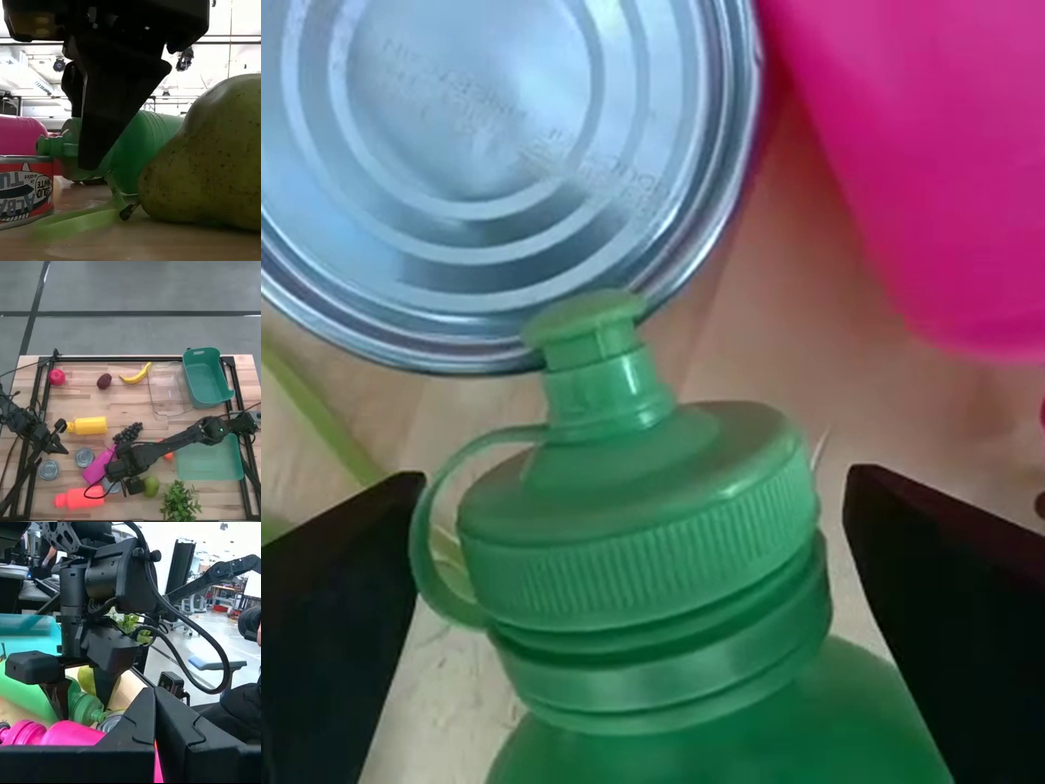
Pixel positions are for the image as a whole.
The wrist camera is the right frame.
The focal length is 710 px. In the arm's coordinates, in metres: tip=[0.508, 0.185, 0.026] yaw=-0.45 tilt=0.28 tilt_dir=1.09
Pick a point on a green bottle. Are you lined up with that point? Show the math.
Green bottle: at (645, 534)
Where the gripper would land: (656, 510)
Error right in the picture ~ -0.004 m
Error up in the picture ~ 0.002 m
Picture right, in the arm's axes = (cos(yaw), sin(yaw)) = (cos(-0.45), sin(-0.45)) = (0.900, -0.435)
Picture up, in the arm's axes = (-sin(yaw), cos(yaw)) = (0.435, 0.900)
Move = error right * picture right + error up * picture up = -0.004 * (0.900, -0.435) + 0.002 * (0.435, 0.900) = (-0.003, 0.004) m
Target = tip + move = (0.508, 0.185) + (-0.003, 0.004) = (0.505, 0.189) m
Length of the move = sqrt((-0.003)**2 + 0.004**2) = 0.005 m
Lined up (within 0.02 m)? 0.005 < 0.02, so yes
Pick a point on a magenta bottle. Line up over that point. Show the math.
Magenta bottle: at (1028, 177)
Where the gripper would land: (656, 510)
Error right in the picture ~ 0.042 m
Error up in the picture ~ 0.046 m
Picture right, in the arm's axes = (cos(yaw), sin(yaw)) = (cos(-0.45), sin(-0.45)) = (0.900, -0.435)
Picture up, in the arm's axes = (-sin(yaw), cos(yaw)) = (0.435, 0.900)
Move = error right * picture right + error up * picture up = 0.042 * (0.900, -0.435) + 0.046 * (0.435, 0.900) = (0.058, 0.023) m
Target = tip + move = (0.508, 0.185) + (0.058, 0.023) = (0.566, 0.208) m
Length of the move = sqrt(0.058**2 + 0.023**2) = 0.062 m
Lined up before moving (within 0.02 m)? 0.062 >= 0.02, so no
